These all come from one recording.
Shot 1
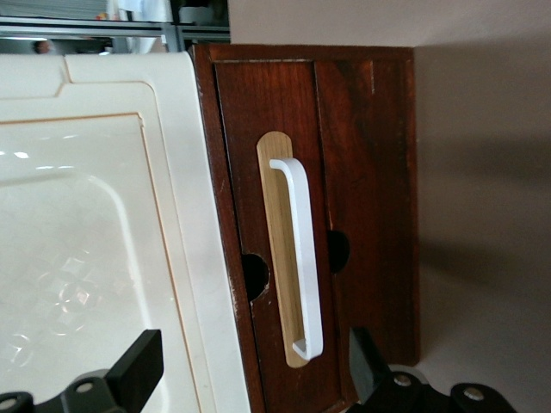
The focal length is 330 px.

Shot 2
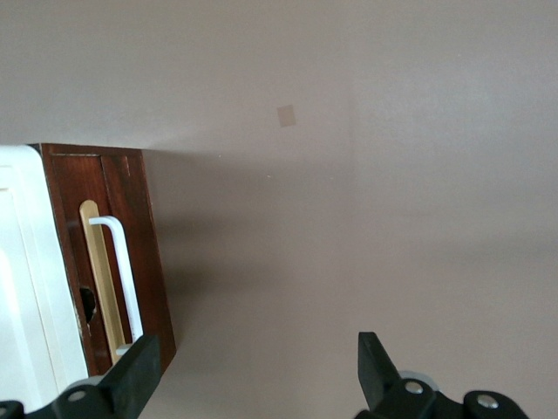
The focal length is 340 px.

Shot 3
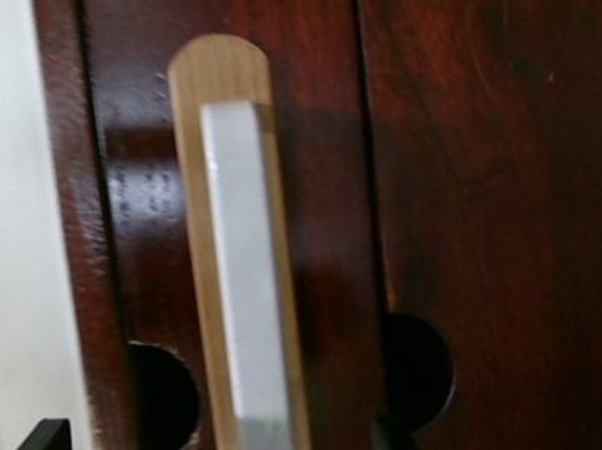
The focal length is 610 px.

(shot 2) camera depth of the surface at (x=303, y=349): 56.8 centimeters
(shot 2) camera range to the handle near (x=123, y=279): 39.3 centimeters
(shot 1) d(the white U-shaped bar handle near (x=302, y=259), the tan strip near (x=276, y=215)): 4.0 centimeters
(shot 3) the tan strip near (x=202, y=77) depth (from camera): 17.3 centimeters
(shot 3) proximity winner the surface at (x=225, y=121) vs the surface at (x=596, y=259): the surface at (x=225, y=121)
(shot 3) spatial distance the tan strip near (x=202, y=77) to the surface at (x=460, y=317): 11.0 centimeters
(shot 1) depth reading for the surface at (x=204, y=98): 22.7 centimeters
